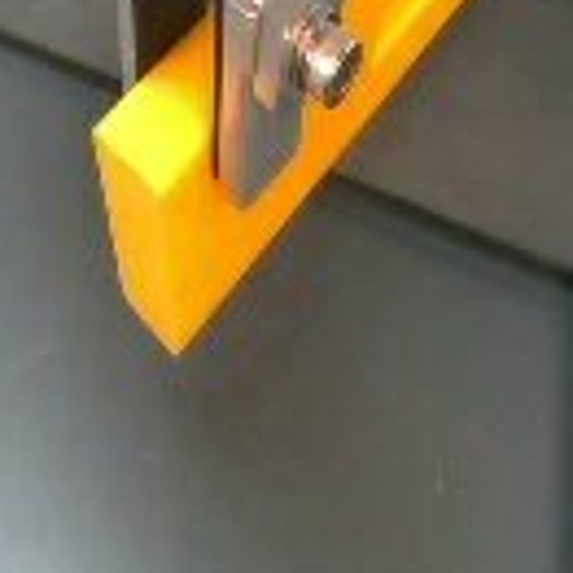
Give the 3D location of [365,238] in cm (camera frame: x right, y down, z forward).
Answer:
(2.8, -1.4, 26.4)

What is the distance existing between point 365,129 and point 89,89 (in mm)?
110

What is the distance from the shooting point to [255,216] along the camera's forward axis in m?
0.174

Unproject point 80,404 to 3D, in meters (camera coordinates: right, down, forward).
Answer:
(-0.065, 0.028, 0.211)

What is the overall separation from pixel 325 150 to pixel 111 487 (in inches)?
3.85

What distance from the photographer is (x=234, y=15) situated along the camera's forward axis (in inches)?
4.75

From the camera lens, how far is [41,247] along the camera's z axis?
0.761 ft

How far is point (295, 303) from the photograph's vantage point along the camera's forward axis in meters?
0.245

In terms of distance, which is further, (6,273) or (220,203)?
(6,273)

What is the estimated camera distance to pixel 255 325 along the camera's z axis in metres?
0.237

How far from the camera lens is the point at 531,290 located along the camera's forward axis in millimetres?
268

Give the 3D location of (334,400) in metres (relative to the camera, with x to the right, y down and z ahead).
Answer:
(0.015, 0.028, 0.232)

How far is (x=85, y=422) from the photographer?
209 millimetres

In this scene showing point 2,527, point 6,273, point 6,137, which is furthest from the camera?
point 6,137

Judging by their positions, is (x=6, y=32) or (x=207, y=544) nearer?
(x=207, y=544)

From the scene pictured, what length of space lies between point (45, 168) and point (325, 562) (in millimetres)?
144

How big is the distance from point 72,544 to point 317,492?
0.075 m

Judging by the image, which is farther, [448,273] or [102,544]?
[448,273]

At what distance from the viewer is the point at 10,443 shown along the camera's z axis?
20.1 centimetres

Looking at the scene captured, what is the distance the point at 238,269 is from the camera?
0.589 feet

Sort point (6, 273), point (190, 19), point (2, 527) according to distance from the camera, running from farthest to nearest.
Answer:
point (6, 273) → point (2, 527) → point (190, 19)
